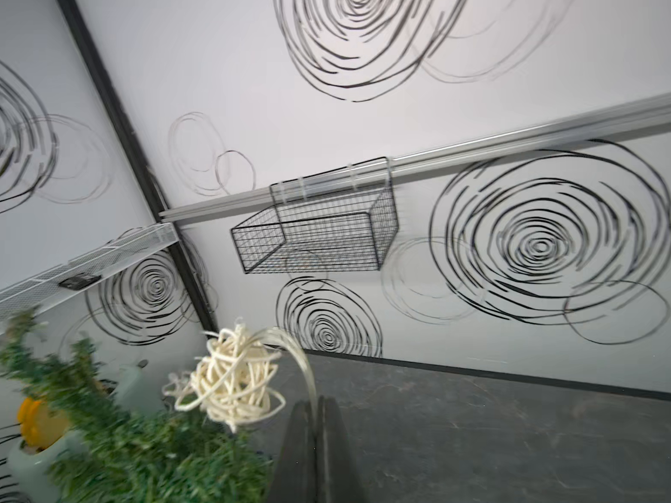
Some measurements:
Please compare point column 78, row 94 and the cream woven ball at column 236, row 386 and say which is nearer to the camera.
cream woven ball at column 236, row 386
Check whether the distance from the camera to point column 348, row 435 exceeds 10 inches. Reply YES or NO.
YES
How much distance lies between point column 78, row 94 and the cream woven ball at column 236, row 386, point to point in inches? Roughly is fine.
36
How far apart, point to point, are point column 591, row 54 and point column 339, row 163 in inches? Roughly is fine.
15
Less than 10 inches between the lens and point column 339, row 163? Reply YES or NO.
NO
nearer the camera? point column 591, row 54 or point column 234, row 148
point column 591, row 54
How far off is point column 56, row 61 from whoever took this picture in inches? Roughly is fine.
24
